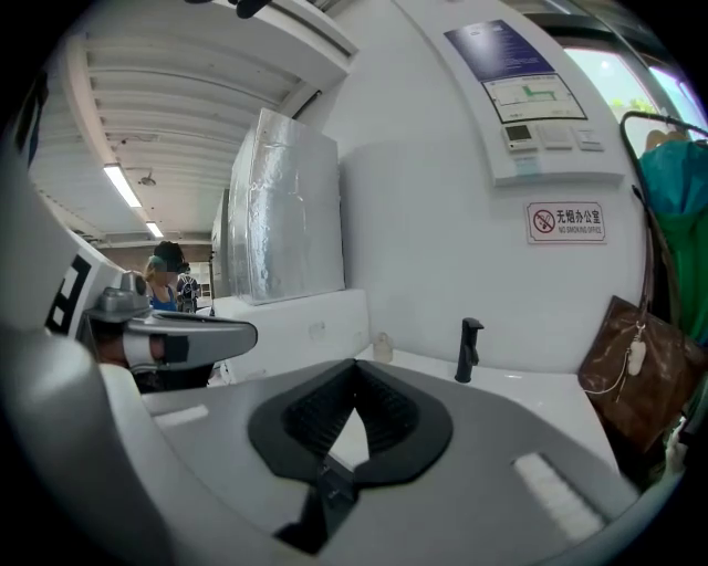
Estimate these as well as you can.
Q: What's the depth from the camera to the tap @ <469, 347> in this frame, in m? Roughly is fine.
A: 0.34 m
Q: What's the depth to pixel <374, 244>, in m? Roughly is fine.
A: 0.63 m
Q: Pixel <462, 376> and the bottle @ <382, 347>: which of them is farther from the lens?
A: the bottle @ <382, 347>
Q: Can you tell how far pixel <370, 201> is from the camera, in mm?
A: 627 mm
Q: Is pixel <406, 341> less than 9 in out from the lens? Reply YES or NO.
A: NO
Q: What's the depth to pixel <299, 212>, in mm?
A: 502 mm
